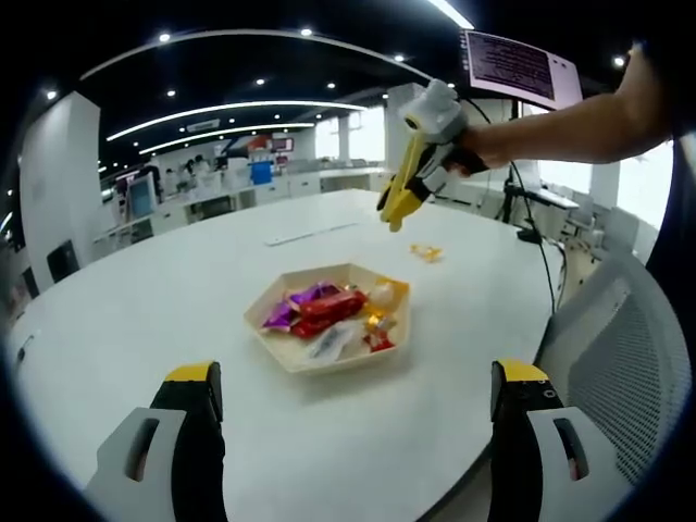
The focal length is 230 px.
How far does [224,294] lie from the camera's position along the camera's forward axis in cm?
35.9

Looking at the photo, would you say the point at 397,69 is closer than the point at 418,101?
No

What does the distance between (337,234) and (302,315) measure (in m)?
0.38

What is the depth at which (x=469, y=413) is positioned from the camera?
0.535 ft

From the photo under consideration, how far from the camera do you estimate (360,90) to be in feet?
13.96

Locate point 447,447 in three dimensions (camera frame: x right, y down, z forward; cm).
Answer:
(7.7, 15.4, 13.6)

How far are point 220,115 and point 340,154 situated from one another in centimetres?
354.4

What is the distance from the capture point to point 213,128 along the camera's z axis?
4583mm

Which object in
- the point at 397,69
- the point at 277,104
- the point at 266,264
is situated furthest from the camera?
the point at 277,104

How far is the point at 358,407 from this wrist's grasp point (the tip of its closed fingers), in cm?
10.1

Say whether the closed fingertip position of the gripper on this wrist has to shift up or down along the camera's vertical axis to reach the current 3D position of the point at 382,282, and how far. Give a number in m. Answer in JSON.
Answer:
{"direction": "up", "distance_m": 0.025}

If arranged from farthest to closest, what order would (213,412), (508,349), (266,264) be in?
(266,264) → (508,349) → (213,412)

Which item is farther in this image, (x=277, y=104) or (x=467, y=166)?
(x=277, y=104)

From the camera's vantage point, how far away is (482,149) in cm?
24.3

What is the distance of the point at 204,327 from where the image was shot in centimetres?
27.6

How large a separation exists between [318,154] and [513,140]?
6525mm

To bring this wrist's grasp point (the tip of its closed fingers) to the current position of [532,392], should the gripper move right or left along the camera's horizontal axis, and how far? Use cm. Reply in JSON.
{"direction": "right", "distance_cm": 7.4}

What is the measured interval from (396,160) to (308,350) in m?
4.71

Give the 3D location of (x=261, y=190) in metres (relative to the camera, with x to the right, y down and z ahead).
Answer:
(-1.001, -0.789, 2.219)

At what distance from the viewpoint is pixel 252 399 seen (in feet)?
0.60

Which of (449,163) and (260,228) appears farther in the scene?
(260,228)

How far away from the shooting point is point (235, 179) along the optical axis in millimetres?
2142

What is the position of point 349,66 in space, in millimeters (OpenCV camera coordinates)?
(-111, -3723, 3127)

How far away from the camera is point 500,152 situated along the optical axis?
0.24 m

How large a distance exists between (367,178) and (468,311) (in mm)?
3058

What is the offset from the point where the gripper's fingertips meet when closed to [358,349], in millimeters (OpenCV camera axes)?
(6, 42, 116)

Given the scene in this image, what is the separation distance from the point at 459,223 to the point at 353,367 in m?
0.66
